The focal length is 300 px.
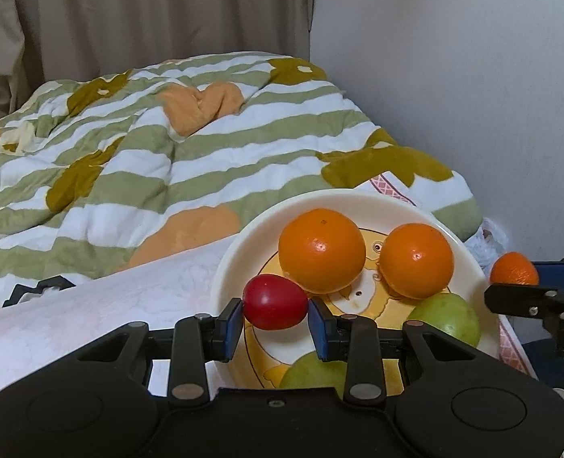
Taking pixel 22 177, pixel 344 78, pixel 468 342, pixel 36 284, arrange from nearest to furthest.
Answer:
1. pixel 468 342
2. pixel 36 284
3. pixel 22 177
4. pixel 344 78

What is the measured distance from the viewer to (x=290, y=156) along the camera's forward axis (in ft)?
1.825

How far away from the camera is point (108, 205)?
1.418 feet

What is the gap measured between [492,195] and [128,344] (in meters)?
0.758

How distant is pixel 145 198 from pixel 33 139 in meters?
0.543

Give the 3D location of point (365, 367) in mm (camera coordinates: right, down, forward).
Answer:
(22, 37, 73)

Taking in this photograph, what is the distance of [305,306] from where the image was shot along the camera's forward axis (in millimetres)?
146

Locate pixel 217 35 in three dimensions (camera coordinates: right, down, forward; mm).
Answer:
(-262, -802, 1039)

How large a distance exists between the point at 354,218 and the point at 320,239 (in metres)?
0.069

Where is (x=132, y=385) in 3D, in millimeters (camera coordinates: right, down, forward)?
(-35, 37, 58)

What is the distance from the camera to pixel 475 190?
2.085ft

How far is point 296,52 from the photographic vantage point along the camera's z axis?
1.111m

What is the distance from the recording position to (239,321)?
0.134 m

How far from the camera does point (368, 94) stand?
890 mm

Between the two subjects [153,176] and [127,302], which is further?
[153,176]

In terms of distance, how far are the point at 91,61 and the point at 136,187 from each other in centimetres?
89.4

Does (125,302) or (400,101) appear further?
(400,101)

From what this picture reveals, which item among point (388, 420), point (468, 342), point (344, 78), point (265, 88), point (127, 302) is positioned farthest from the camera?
point (344, 78)

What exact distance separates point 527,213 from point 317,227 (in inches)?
24.02

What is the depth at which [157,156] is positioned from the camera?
1.795ft

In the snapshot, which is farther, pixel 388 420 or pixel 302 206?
pixel 302 206

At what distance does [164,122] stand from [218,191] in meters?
0.231

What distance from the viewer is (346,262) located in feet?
0.614
